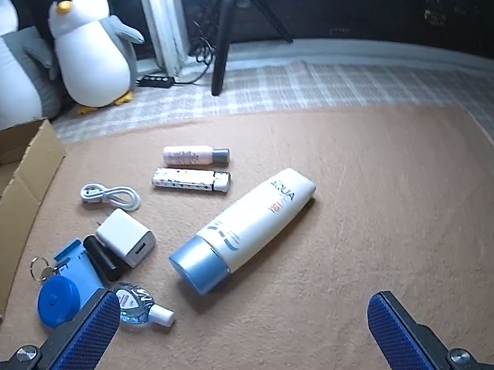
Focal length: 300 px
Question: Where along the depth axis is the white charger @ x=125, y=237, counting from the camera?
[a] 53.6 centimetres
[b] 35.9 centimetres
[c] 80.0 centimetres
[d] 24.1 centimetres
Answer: d

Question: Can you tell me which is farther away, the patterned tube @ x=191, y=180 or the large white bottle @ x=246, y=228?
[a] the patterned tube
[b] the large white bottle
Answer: a

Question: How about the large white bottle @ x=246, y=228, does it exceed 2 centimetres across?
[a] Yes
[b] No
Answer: a

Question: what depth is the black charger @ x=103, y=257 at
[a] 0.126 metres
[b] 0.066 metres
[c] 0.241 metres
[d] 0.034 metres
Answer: c

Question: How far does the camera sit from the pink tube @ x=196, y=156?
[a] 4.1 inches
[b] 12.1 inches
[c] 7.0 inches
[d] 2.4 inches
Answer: b

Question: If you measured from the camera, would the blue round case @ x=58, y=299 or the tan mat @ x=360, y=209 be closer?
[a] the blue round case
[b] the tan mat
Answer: a

